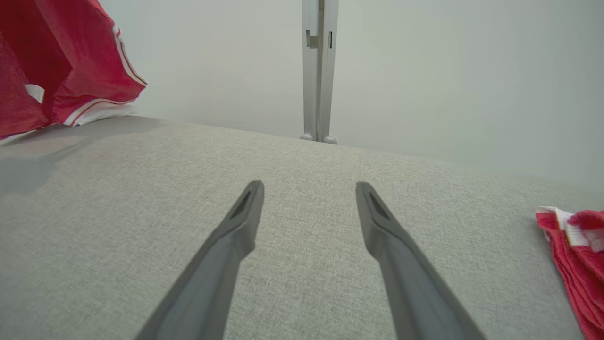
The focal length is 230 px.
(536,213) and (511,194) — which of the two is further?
(511,194)

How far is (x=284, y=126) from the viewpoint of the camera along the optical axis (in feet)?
2.291

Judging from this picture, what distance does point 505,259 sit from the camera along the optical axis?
18.5 cm

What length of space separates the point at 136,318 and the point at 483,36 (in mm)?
673

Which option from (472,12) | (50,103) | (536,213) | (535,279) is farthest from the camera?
(472,12)

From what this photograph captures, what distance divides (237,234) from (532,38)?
0.651 meters

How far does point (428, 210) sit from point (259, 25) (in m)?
0.567

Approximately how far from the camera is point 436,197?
250 millimetres

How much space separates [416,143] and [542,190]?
35.2cm

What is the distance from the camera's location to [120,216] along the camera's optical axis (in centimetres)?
22.3

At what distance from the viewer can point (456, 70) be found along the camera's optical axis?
19.59 inches

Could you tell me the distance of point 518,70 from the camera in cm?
46.3

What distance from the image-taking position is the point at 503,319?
0.147m

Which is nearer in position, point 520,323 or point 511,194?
point 520,323

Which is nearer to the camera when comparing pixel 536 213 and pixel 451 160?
pixel 536 213

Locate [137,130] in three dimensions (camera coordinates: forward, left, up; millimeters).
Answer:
(403, 291, 68)

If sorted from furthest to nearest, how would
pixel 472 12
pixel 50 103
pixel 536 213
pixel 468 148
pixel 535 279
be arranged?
pixel 468 148 > pixel 472 12 > pixel 50 103 > pixel 536 213 > pixel 535 279

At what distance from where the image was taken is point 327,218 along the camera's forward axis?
0.719 ft

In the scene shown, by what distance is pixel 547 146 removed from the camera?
519 millimetres

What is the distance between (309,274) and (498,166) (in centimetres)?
64.5

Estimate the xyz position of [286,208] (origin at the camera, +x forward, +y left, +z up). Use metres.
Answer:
(0.230, 0.015, -0.040)

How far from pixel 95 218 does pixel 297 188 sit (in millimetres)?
204

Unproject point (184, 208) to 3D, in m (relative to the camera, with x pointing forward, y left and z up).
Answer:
(0.229, 0.117, -0.040)
